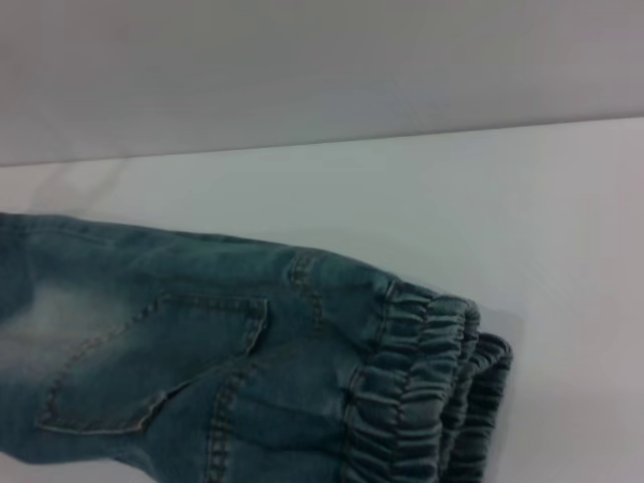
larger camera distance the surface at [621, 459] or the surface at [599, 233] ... the surface at [599, 233]
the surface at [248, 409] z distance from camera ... 0.296 m
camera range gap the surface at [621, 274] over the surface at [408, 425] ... 0.069 m
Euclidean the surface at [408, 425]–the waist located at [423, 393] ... 0.015 m
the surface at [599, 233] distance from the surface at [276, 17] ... 0.239 m
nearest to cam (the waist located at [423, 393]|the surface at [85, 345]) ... the waist located at [423, 393]
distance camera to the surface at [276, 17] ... 0.397 m
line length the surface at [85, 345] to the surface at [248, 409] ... 0.185 m
